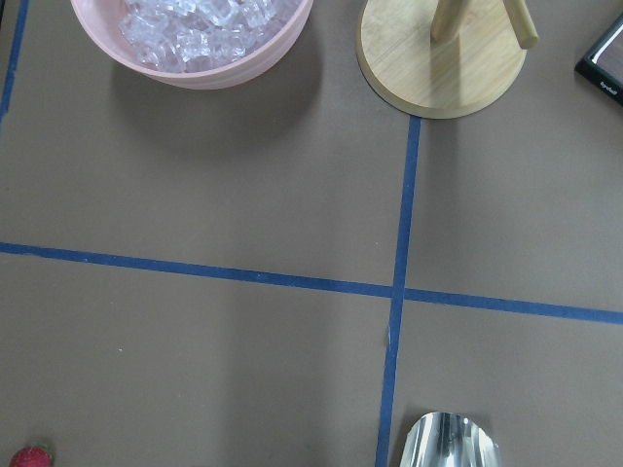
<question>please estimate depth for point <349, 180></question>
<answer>40.5 cm.</answer>
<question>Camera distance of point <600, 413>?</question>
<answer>36.6 cm.</answer>
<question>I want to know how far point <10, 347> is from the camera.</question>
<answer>42.1 cm.</answer>
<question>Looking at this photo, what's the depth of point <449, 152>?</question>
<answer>39.9 cm.</answer>
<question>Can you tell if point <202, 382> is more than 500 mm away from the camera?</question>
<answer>No.</answer>
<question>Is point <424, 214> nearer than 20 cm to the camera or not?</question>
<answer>No.</answer>
